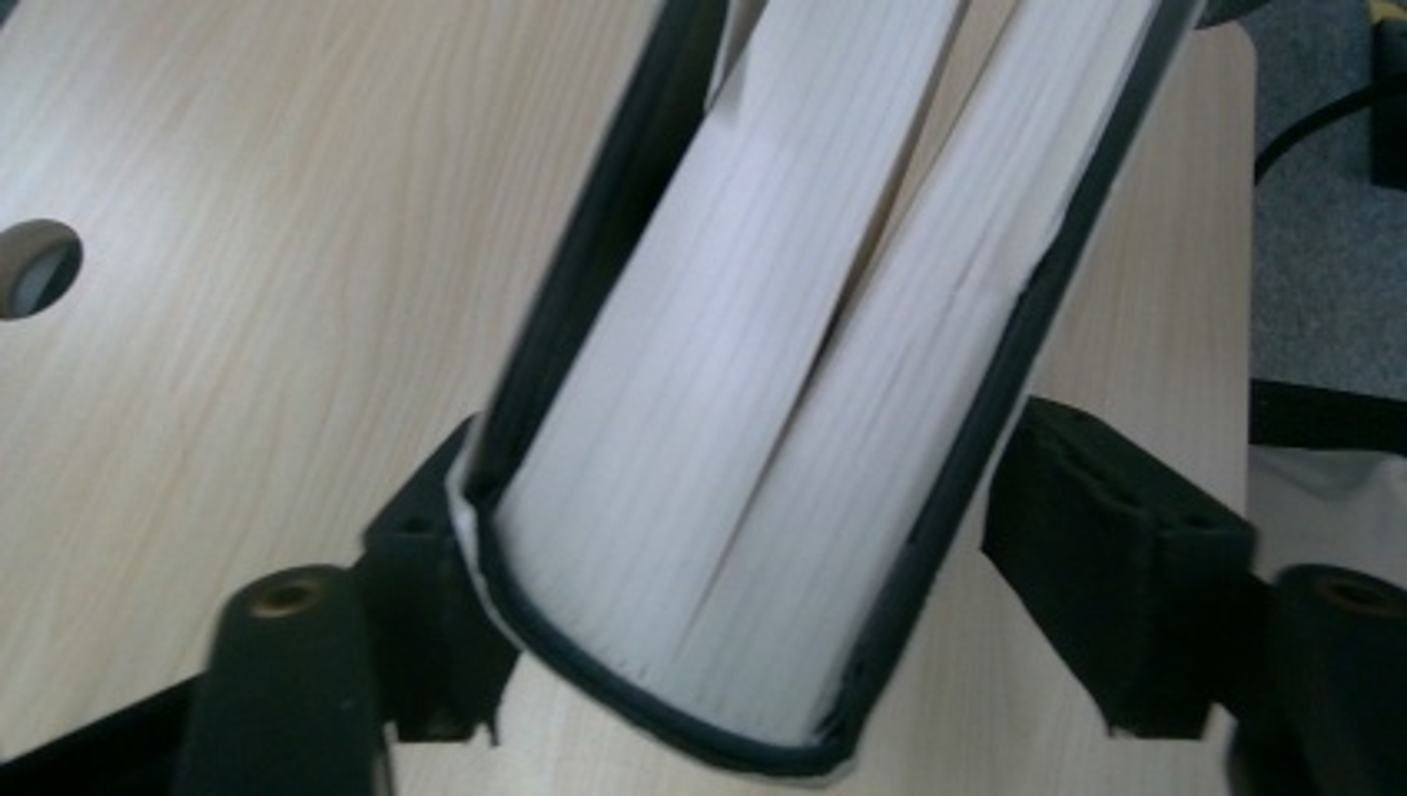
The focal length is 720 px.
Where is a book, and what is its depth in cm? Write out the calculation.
Position in the image: (701, 535)
Edges: (639, 236), (1009, 408)
Apparent span = √((1009 - 639)² + (408 - 236)²) = 408 px
Actual span ≈ 4.8 cm
Distance from the camera = focal length · actual span / apparent span = 720 · 4.8 / 408 = 8.5 cm
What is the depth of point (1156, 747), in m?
0.24
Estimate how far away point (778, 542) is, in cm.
8.6
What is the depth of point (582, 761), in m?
0.25
